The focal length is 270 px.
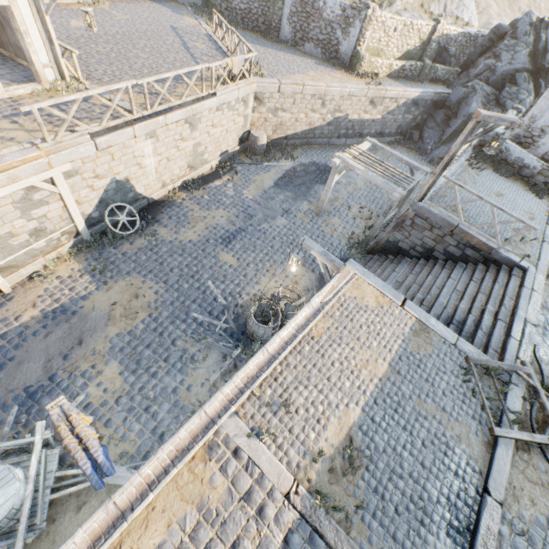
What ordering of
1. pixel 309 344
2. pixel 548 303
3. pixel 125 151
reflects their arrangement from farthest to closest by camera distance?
pixel 125 151
pixel 548 303
pixel 309 344

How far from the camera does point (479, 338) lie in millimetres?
6957

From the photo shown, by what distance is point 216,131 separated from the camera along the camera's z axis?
43.5 feet

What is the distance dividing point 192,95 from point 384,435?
513 inches

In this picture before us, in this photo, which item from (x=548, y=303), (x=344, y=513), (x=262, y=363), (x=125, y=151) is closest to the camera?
(x=344, y=513)

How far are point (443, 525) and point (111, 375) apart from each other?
786 centimetres

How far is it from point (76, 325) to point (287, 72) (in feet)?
54.5

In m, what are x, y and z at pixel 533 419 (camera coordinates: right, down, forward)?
(5.19, 2.91, 5.49)

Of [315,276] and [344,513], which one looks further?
[315,276]

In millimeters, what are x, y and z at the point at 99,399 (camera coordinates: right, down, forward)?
(-4558, 3243, 7133)

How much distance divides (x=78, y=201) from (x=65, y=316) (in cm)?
380

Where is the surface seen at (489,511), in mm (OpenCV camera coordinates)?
(3388, 3740, 4328)

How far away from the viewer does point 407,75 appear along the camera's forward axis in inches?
770

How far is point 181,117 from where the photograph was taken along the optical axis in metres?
10.8

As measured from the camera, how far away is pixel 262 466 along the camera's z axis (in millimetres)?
4180

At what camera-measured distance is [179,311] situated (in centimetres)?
905

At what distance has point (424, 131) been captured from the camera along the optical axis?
20141 millimetres

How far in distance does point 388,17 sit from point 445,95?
254 inches

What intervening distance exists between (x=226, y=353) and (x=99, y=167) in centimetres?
741

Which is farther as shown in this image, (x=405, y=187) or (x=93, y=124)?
(x=405, y=187)

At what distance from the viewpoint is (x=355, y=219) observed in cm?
1398

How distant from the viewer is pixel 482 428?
5219 mm

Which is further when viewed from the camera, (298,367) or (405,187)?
(405,187)
